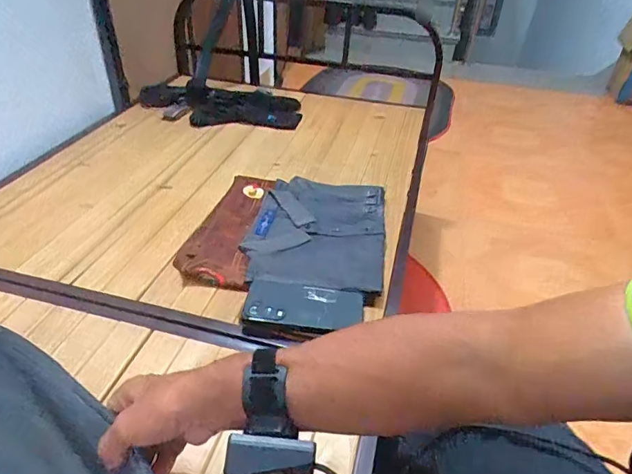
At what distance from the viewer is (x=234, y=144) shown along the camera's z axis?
3.573 ft

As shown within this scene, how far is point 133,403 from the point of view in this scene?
39.6 centimetres

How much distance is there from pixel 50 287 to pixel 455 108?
147.5cm

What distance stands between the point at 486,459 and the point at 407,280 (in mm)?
869

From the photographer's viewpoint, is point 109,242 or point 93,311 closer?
point 93,311

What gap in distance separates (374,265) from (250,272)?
188 mm

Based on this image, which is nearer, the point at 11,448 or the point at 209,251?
the point at 11,448

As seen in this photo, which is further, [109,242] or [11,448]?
[109,242]

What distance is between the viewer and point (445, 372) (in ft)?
1.12

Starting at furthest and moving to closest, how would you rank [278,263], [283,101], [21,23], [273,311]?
[283,101] → [21,23] → [278,263] → [273,311]

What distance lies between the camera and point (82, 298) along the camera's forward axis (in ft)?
2.15

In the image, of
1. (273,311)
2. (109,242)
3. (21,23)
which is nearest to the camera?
(273,311)

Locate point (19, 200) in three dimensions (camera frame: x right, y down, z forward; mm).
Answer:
(-546, -68, 849)

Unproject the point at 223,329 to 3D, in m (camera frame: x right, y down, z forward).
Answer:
(-0.127, 0.128, 0.634)

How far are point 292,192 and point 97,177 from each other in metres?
0.42

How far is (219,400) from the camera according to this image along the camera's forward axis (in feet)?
1.22

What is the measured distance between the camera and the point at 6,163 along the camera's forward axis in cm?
109.5

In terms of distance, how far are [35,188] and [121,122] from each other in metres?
0.32

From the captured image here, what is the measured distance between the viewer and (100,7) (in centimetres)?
104.0

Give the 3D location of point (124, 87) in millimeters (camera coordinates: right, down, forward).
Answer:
(-488, -382, 1176)

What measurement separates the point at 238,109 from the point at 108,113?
328 millimetres

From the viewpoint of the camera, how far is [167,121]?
1.14 m

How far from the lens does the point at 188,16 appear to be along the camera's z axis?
1299mm
